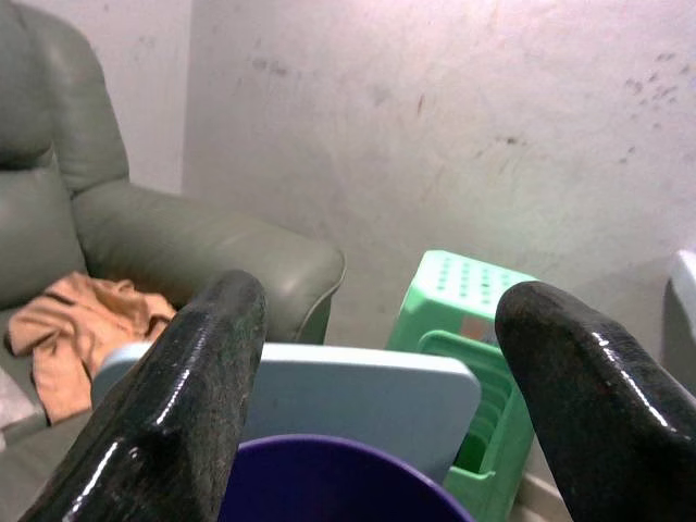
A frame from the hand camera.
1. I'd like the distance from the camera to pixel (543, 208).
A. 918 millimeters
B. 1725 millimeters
A
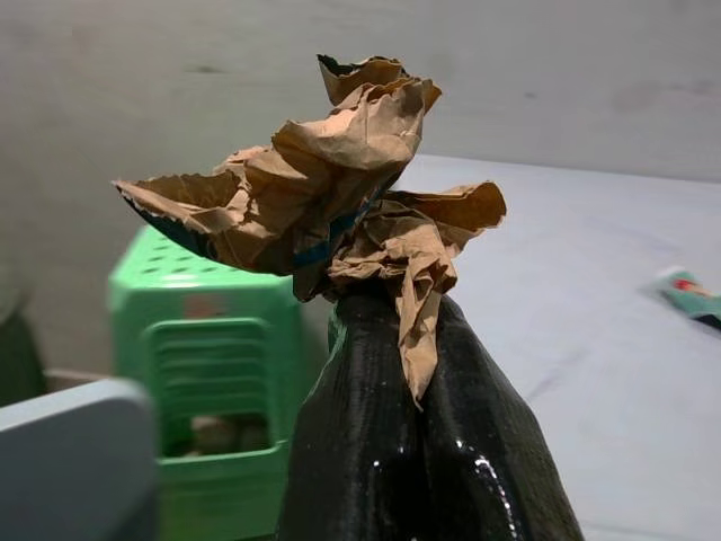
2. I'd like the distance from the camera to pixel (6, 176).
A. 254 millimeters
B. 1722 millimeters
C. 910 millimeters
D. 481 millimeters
C
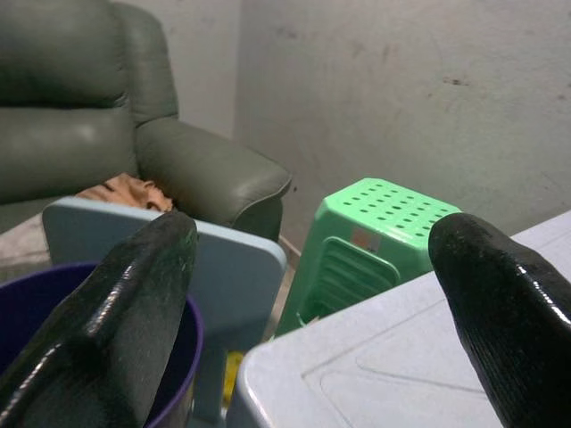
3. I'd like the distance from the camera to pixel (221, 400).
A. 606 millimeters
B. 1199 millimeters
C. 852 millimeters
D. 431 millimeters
A
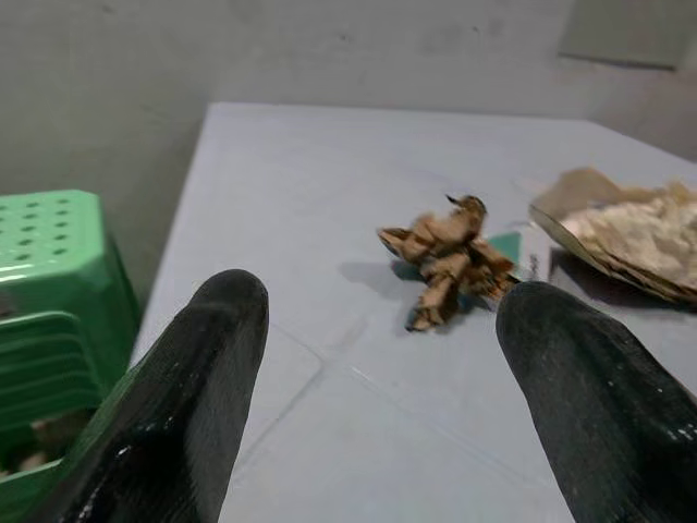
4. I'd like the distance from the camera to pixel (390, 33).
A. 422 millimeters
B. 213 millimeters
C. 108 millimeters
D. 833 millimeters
D
